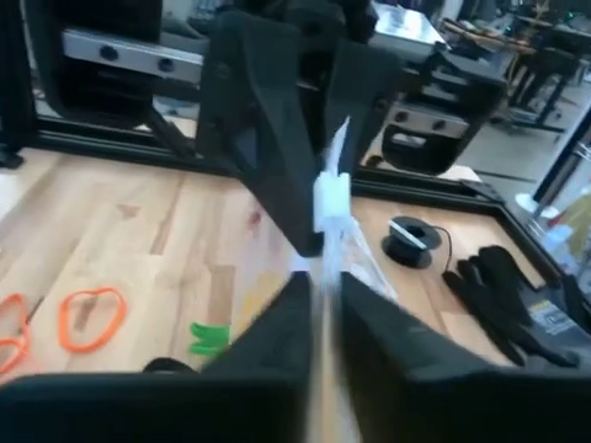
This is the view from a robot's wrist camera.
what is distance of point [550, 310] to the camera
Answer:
45.3cm
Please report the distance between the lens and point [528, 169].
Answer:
349.3cm
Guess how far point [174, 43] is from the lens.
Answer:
15.7cm
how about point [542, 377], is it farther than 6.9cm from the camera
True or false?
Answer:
false
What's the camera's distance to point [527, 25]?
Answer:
392.5cm
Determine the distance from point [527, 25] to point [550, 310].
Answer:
448.8cm
